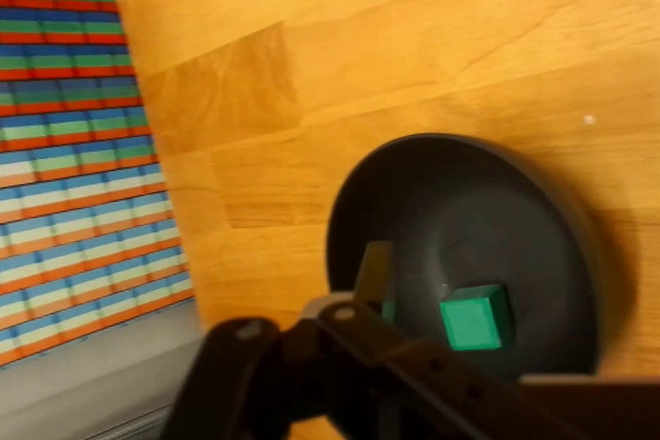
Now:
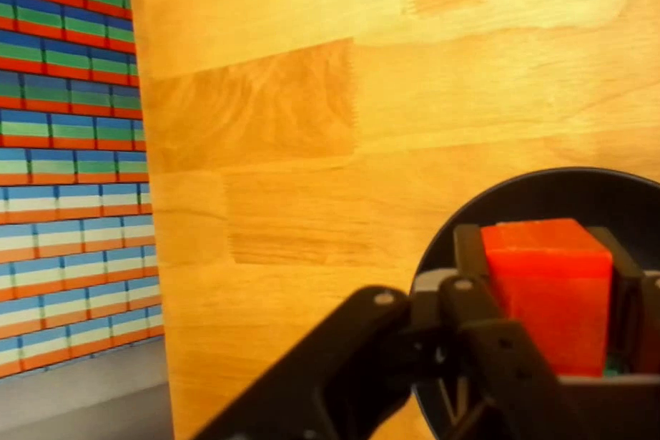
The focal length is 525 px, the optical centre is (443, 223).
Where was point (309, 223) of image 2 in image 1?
[278, 190]
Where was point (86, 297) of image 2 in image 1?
[143, 265]
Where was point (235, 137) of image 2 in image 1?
[213, 120]
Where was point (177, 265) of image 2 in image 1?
[192, 233]
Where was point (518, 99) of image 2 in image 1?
[415, 63]
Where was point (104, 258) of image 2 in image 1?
[154, 231]
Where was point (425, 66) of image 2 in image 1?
[341, 40]
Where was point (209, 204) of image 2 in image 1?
[205, 180]
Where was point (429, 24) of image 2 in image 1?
[338, 1]
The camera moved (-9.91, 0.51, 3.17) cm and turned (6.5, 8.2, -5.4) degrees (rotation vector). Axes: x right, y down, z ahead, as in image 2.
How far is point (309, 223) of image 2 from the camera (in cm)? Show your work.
Match in image 1: (278, 190)
Lens distortion: small
Corrected for the turn = (278, 190) rotated by (-6.5, -8.2, 5.4) degrees = (193, 230)
Shift in x = 193 - 309 = -116 px
Pixels from centre = 193 - 443 = -250 px
Depth = (focal length * move right - pixels from centre * move ahead) / shift = (525 * (-9.91) - (-250) * 3.17) / (-116) = (-5202.75 - (-792.5)) / (-116) = -4410.25 / (-116) = 38.0 cm
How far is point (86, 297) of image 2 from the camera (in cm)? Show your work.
Match in image 1: (143, 265)
Lens distortion: small
Corrected for the turn = (143, 265) rotated by (-6.5, -8.2, 5.4) degrees = (23, 297)
Shift in x = 23 - 86 = -63 px
Pixels from centre = 23 - 443 = -420 px
Depth = (focal length * move right - pixels from centre * move ahead) / shift = (525 * (-9.91) - (-420) * 3.17) / (-63) = (-5202.75 - (-1331.4)) / (-63) = -3871.35 / (-63) = 61.4 cm
